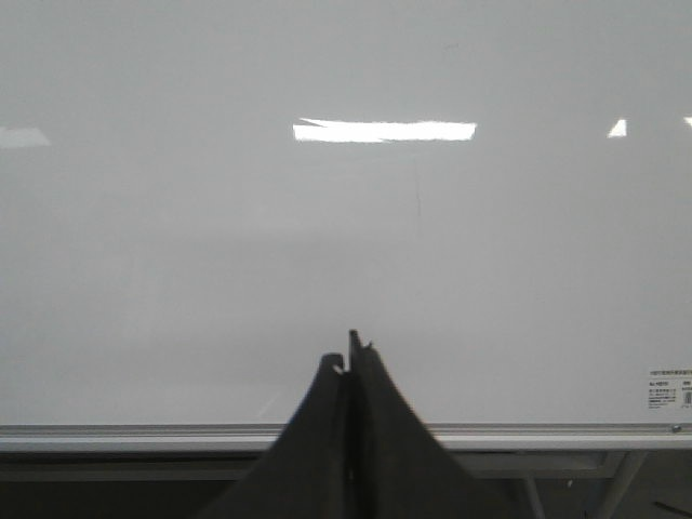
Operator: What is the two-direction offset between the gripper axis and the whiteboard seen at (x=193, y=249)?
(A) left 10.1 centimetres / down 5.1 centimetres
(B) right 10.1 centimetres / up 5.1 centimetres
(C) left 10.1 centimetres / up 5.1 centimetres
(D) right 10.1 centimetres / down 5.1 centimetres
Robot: A
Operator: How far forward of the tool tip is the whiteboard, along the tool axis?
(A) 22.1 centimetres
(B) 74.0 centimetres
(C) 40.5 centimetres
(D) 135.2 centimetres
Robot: A
